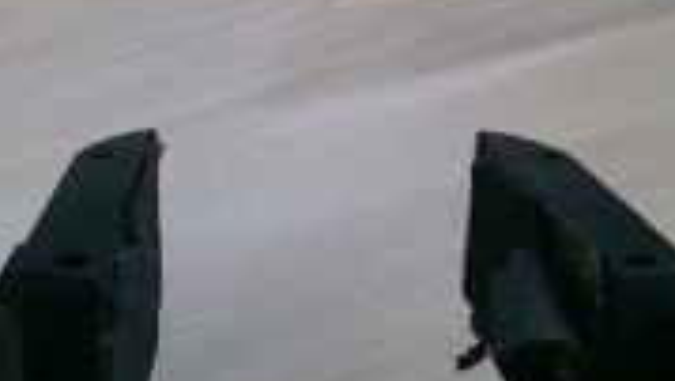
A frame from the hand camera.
From the camera, how far is the surface at 465,337 (m)?

0.169 metres

Depth of the surface at 345,133 from the viewer (m)?

0.187 metres

Compared with the surface at 164,28, is the surface at 126,160 closer to the camera? Answer yes or no.

yes

Estimate the distance between the camera and the surface at 326,122. (Unit: m)

0.187 metres

What is the Euclidean distance between the surface at 326,122 and the surface at 164,28 (m)?

0.044 metres

For this image, determine the depth of the surface at 669,216. (Unit: m)

0.201 metres

